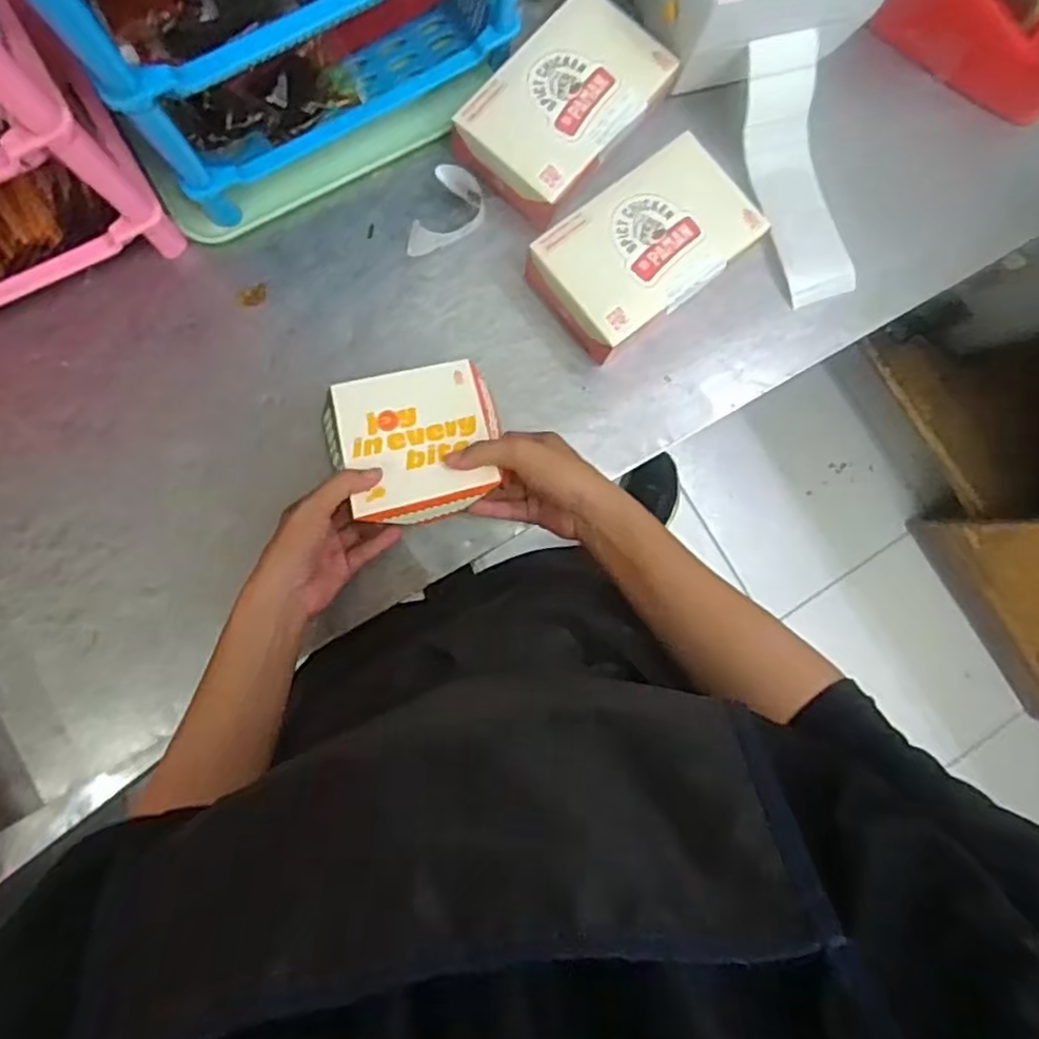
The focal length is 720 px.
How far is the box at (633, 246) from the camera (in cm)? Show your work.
Edge pixels: (552, 312), (732, 180)
Real span ≈ 19.1 cm
Span in the image = √((732 − 552)² + (312 − 180)²) = 223 px
Distance = focal length × real span ÷ span in the image = 720 × 19.1 ÷ 223 = 61.7 cm
